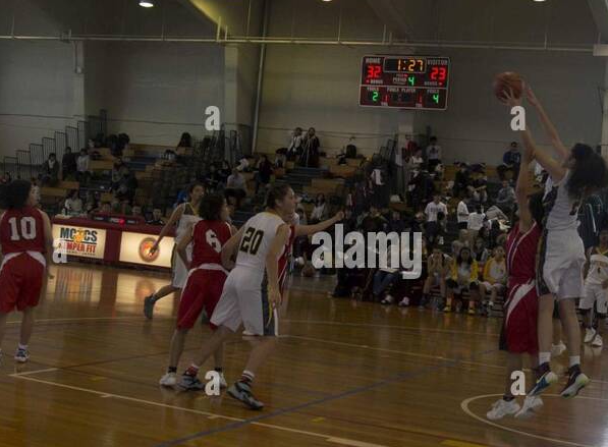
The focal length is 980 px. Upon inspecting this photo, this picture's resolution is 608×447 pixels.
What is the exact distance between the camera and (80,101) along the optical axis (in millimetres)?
29219

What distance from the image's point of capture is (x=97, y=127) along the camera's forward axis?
29.7 metres

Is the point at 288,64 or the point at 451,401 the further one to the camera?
the point at 288,64

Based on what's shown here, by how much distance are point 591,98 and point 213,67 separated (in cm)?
1080

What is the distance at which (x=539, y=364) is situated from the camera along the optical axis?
6.66 m

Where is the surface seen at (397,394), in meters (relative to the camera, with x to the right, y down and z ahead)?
(0.77, 1.41, 7.99)

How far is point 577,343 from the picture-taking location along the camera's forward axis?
6637 millimetres

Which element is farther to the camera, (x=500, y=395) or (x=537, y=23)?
(x=537, y=23)

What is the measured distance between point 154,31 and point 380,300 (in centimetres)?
1523

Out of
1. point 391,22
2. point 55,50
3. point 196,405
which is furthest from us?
point 55,50

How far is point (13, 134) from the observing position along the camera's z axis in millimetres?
31330

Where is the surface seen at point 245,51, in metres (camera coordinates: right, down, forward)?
(-1.57, -4.70, 27.59)

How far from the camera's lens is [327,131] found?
27384mm

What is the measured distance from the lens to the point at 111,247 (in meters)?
20.3

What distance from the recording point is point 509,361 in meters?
10.6

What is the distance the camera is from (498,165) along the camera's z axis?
25.3m

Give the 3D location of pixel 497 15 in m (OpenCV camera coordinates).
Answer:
(4.99, -5.33, 25.47)

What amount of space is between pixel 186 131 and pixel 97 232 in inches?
348

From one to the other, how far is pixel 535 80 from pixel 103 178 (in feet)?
38.8

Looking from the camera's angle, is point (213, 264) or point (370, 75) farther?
point (370, 75)

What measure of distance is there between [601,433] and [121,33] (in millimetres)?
25340

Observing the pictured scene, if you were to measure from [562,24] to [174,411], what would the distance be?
20.9m

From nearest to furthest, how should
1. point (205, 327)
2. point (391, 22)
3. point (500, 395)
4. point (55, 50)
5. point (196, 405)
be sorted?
point (196, 405) → point (500, 395) → point (205, 327) → point (391, 22) → point (55, 50)
